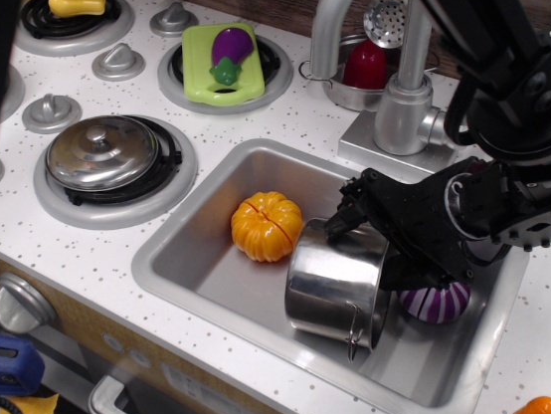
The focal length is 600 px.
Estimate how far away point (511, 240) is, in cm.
33.5
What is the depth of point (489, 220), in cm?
32.8
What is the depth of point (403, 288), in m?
0.417
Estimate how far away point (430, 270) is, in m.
0.399
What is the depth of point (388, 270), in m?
0.436
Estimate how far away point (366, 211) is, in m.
0.388
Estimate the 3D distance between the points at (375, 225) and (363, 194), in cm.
2.7
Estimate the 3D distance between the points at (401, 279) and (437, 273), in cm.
2.5
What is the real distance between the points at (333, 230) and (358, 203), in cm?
3.9
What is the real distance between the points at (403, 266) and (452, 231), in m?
0.073
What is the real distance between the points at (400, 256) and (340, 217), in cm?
6.7
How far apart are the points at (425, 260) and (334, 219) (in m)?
0.066
